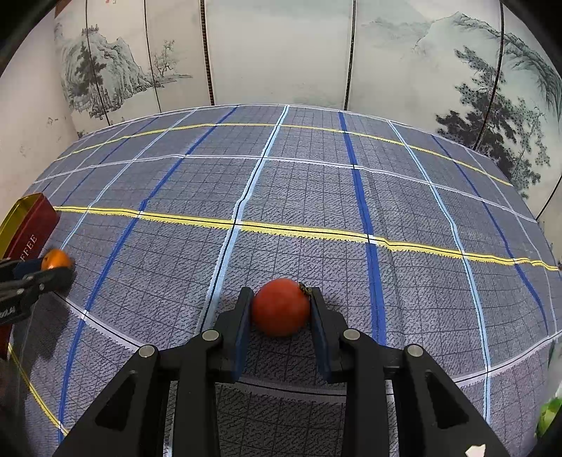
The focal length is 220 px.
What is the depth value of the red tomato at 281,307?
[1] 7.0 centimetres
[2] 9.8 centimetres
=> 2
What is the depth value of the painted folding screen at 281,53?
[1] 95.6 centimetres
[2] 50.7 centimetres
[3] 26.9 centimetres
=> 2
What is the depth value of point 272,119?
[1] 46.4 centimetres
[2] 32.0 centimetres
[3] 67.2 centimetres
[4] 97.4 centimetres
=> 2
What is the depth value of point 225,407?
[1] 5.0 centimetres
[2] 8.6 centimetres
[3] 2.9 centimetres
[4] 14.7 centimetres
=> 2
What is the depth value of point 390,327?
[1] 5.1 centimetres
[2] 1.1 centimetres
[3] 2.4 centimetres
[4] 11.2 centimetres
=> 4
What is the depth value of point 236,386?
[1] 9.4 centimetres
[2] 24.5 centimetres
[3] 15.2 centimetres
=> 1
